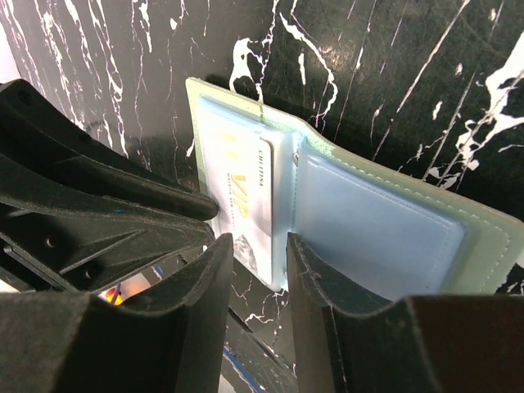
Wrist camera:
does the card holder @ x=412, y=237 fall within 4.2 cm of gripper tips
no
